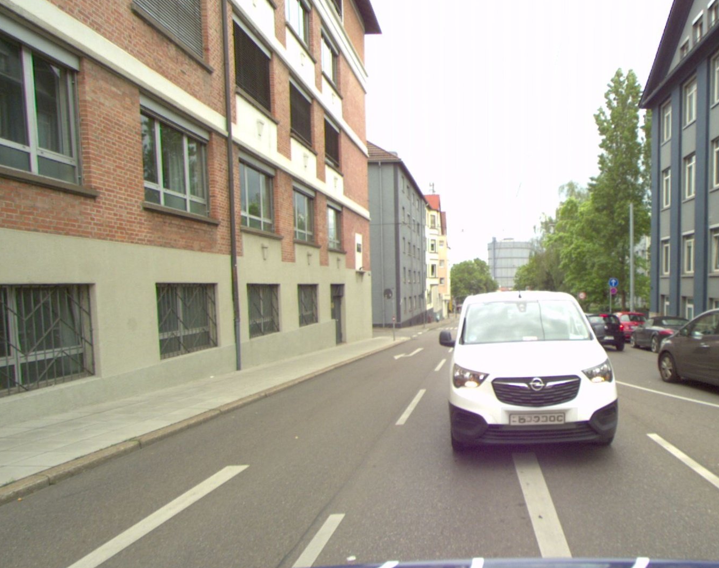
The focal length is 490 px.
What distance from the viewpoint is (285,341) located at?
1711cm

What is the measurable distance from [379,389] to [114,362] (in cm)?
485

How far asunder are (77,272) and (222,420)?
131 inches

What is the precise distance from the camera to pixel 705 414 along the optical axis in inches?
248

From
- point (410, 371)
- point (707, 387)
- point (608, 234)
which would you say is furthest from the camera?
point (608, 234)

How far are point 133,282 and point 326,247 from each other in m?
11.7

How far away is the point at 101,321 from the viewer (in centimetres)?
964

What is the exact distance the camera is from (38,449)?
7122 millimetres

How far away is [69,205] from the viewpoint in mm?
9234

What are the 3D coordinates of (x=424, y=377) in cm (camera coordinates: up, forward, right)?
(-239, 1231, 176)

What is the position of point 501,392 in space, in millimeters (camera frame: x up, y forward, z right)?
(-1028, 4393, 1363)

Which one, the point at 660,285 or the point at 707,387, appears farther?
the point at 660,285

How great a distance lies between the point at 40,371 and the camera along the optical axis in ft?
28.5

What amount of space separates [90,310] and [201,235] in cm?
372

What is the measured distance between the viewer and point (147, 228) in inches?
432

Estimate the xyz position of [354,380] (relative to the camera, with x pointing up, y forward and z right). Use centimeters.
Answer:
(-247, 1262, 2)

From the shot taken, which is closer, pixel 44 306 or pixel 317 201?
pixel 44 306

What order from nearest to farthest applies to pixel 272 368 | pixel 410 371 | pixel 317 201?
1. pixel 410 371
2. pixel 272 368
3. pixel 317 201

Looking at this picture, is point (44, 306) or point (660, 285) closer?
point (44, 306)

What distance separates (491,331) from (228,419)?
190 inches

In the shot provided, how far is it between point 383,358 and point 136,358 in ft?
31.4

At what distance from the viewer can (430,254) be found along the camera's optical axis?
63355 millimetres

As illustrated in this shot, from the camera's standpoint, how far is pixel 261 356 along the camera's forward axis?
1538 cm
